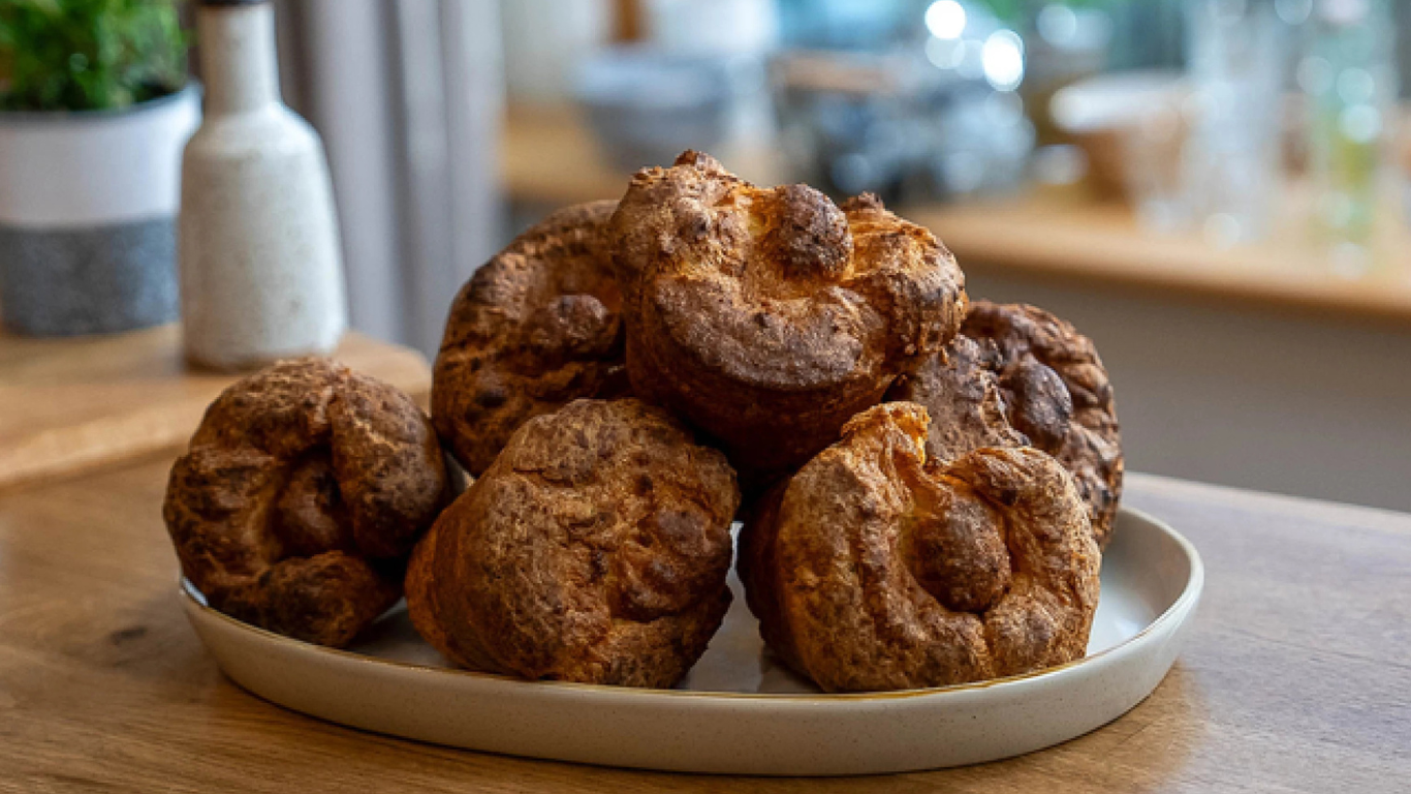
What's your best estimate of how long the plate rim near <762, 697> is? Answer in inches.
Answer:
11.1
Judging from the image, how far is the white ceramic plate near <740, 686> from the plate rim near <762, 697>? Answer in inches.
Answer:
1.9
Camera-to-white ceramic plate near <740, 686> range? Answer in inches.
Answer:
26.8
